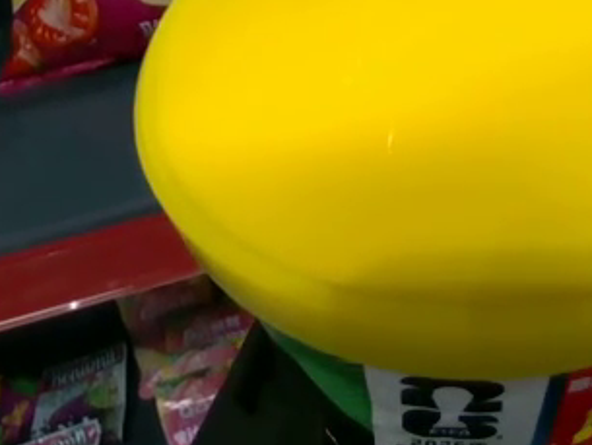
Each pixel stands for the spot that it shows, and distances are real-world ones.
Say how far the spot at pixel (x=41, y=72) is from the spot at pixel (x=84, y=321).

451 mm

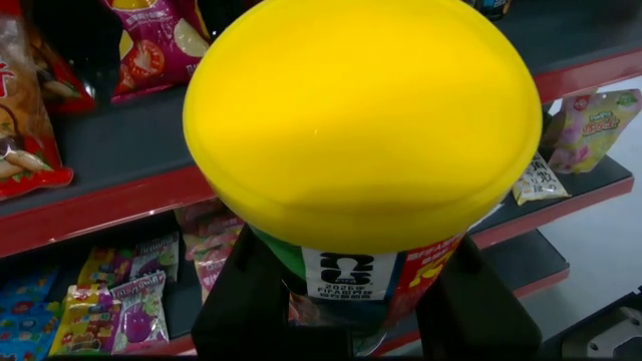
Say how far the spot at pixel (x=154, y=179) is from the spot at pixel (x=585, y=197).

948 mm

